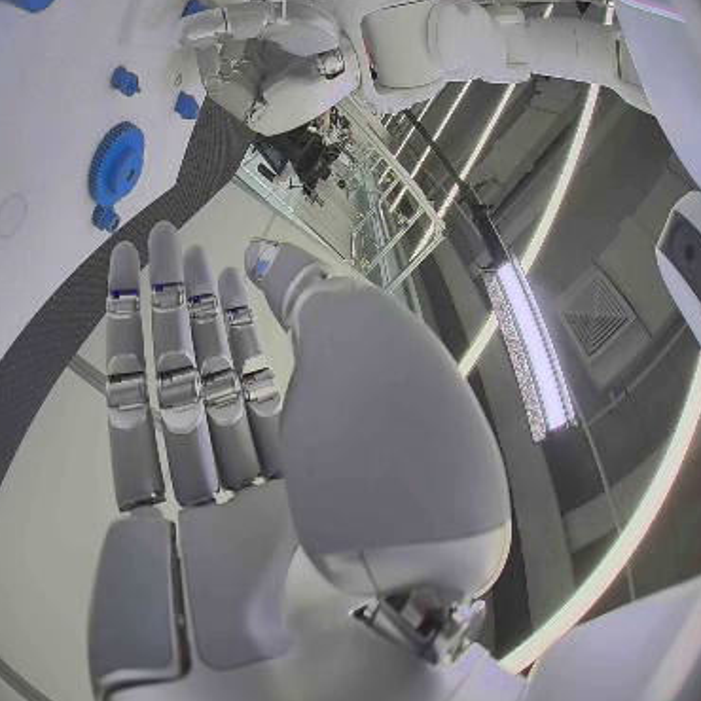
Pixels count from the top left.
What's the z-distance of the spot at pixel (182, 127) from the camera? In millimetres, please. 209
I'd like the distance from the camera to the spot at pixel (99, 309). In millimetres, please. 225
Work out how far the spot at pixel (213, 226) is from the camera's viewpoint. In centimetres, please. 101.2
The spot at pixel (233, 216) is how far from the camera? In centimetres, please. 108.9
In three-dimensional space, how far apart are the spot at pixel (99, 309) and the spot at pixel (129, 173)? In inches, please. 7.2
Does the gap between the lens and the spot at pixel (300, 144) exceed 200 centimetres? nope
